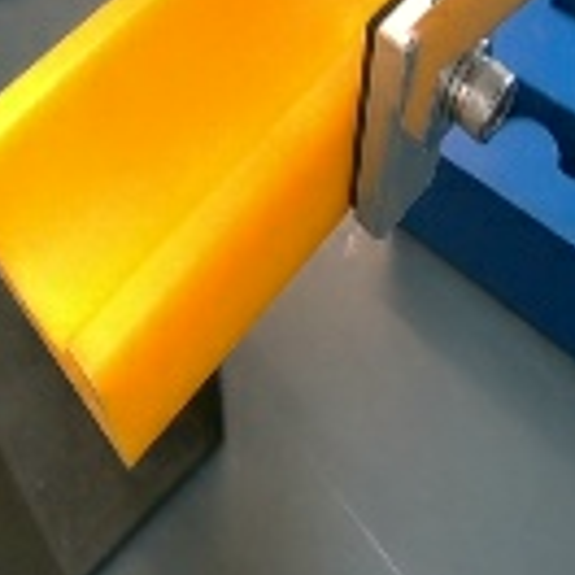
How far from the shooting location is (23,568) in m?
0.252

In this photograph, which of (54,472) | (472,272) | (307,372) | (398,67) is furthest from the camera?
(472,272)

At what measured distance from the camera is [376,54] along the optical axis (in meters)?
0.124

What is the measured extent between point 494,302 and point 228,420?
0.136 metres

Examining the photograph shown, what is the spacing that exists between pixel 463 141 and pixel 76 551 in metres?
0.212

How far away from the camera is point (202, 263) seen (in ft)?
0.405

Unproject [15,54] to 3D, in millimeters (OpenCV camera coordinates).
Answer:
(-165, -106, 400)

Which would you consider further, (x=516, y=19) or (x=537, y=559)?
(x=516, y=19)

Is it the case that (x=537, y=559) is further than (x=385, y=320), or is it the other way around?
(x=385, y=320)

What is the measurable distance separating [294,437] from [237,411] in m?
0.027

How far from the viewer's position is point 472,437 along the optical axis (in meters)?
0.304

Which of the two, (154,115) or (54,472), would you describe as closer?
(154,115)

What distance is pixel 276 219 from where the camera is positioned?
0.438ft

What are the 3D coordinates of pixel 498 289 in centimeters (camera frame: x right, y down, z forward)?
(10.1, 0.0, 33.2)

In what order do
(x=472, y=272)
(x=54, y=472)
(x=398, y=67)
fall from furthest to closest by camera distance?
(x=472, y=272)
(x=54, y=472)
(x=398, y=67)

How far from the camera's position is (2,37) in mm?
406

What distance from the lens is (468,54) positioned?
12.0cm

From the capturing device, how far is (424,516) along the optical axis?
288 mm

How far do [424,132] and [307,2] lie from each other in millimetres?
37

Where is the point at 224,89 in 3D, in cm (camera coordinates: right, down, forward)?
(-1.3, -3.0, 13.5)

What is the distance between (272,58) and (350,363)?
191 mm

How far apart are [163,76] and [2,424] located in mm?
201

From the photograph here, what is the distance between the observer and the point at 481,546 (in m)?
0.284
